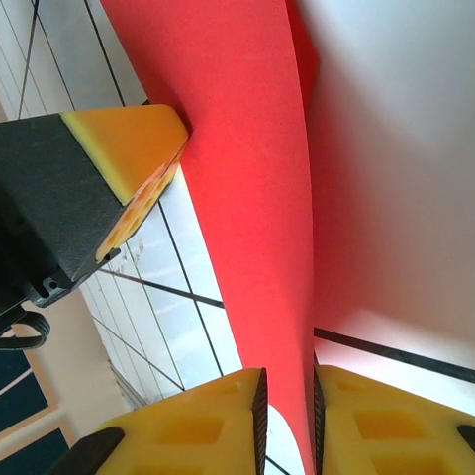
<question>What depth would a depth sensor at the camera report for the sheet located at 250,148?</question>
<answer>0.124 meters.</answer>
<question>How far do the fingertips need to slide left or right to match up with the sheet located at 250,148?</question>
<answer>0.011 meters left.</answer>
<question>How much up or down, in gripper terms, separates the jaws' aim from the sheet located at 250,148?</question>
<answer>0.043 meters up.</answer>
